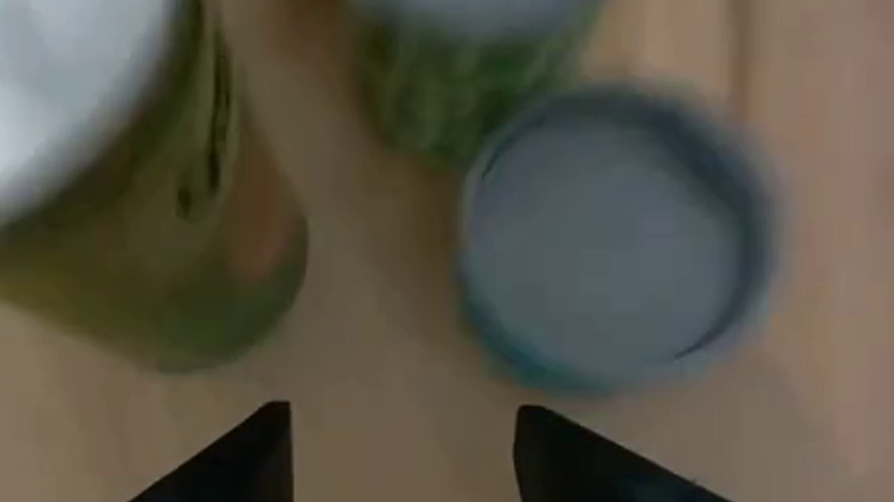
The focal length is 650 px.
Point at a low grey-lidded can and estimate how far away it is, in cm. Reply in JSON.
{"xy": [619, 219], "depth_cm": 13.5}
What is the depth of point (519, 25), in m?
0.115
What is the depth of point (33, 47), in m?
0.074
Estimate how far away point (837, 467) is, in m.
0.144
